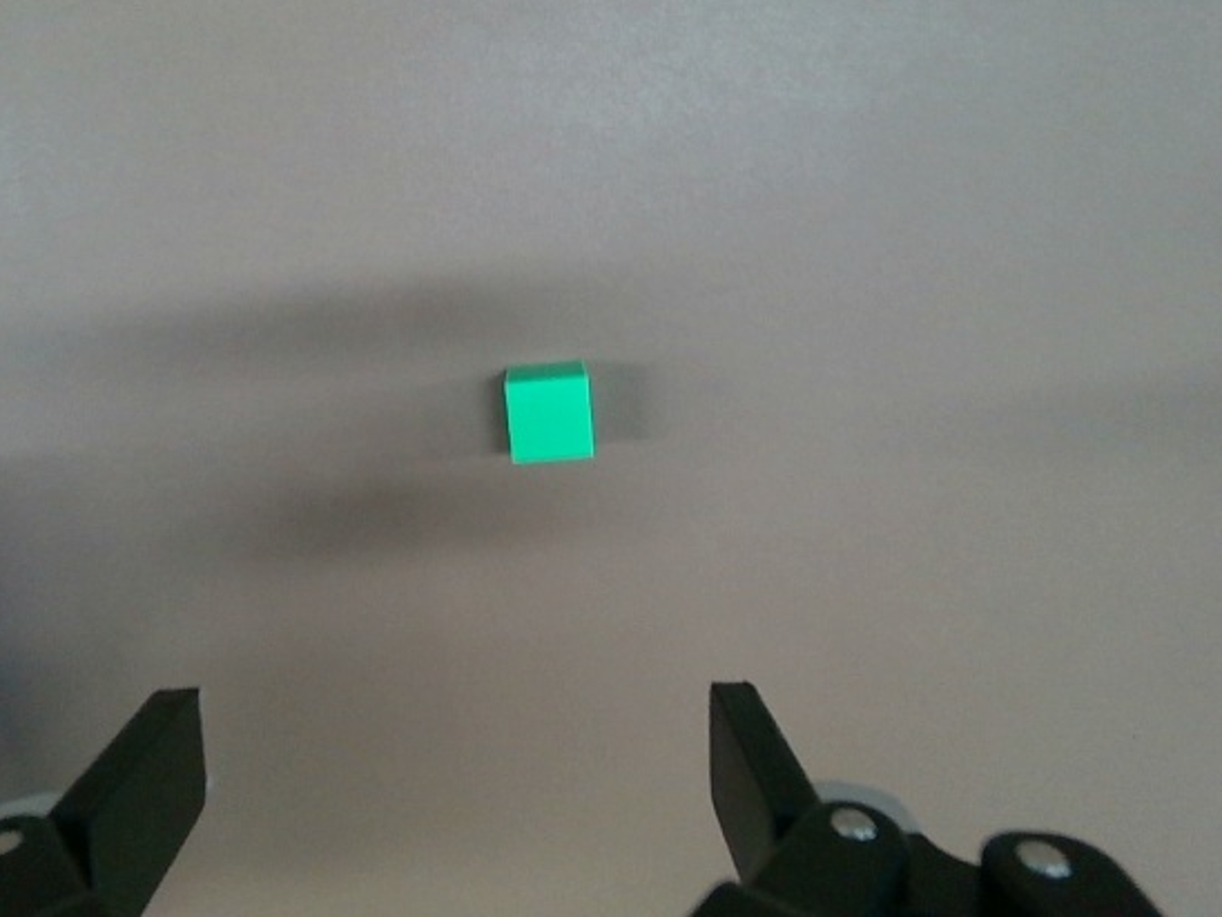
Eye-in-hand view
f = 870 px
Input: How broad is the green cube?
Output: 3.6 cm.
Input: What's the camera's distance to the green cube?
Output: 37.2 cm.
